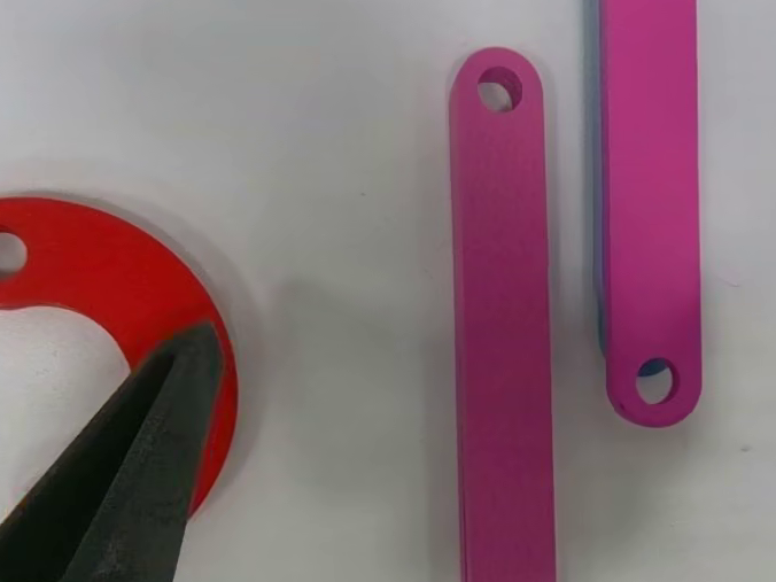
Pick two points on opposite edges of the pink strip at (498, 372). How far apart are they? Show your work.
Physical size ≈ 1.9 cm
Opposite edges: (457, 373), (550, 371)
Apparent size = √((550 - 457)² + (373 - 371)²) = 93 px
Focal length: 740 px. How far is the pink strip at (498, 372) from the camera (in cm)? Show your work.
Distance from the camera = focal length · physical size / apparent size = 740 · 1.9 / 93 = 15.1 cm
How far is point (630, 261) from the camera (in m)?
0.147
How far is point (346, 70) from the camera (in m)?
0.147
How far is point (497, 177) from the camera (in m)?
0.146
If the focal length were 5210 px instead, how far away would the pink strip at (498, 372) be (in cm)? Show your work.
Distance from the camera = focal length · physical size / apparent size = 5210 · 1.9 / 93 = 106.4 cm
